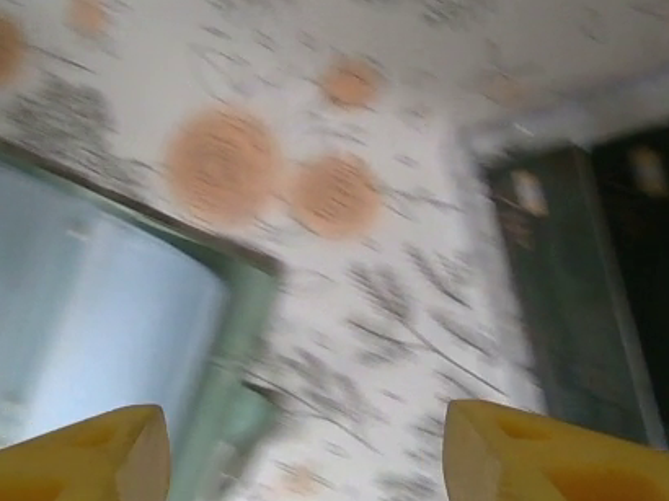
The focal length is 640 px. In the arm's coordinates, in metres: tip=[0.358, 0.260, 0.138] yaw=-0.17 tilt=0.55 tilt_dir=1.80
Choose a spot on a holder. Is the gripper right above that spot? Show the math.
Holder: pixel (49, 296)
Where the gripper would land: (386, 316)
Offset right in the image ~ -0.126 m
Offset up in the image ~ 0.005 m
Image right, in the arm's axes = (cos(yaw), sin(yaw)) = (cos(-0.17), sin(-0.17)) = (0.986, -0.169)
Image up, in the arm's axes = (-sin(yaw), cos(yaw)) = (0.169, 0.986)
Move = offset right * image right + offset up * image up = -0.126 * (0.986, -0.169) + 0.005 * (0.169, 0.986) = (-0.123, 0.026) m
Target = tip + move = (0.358, 0.260) + (-0.123, 0.026) = (0.235, 0.286) m
Length of the move = sqrt((-0.123)**2 + 0.026**2) = 0.126 m
Lined up (within 0.02 m)? 0.126 >= 0.02, so no
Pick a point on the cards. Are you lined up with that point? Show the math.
Cards: pixel (139, 304)
Where the gripper would land: (386, 316)
Offset right in the image ~ -0.089 m
Offset up in the image ~ 0.003 m
Image right, in the arm's axes = (cos(yaw), sin(yaw)) = (cos(-0.17), sin(-0.17)) = (0.986, -0.169)
Image up, in the arm's axes = (-sin(yaw), cos(yaw)) = (0.169, 0.986)
Move = offset right * image right + offset up * image up = -0.089 * (0.986, -0.169) + 0.003 * (0.169, 0.986) = (-0.087, 0.018) m
Target = tip + move = (0.358, 0.260) + (-0.087, 0.018) = (0.271, 0.278) m
Length of the move = sqrt((-0.087)**2 + 0.018**2) = 0.089 m
Lined up (within 0.02 m)? 0.089 >= 0.02, so no
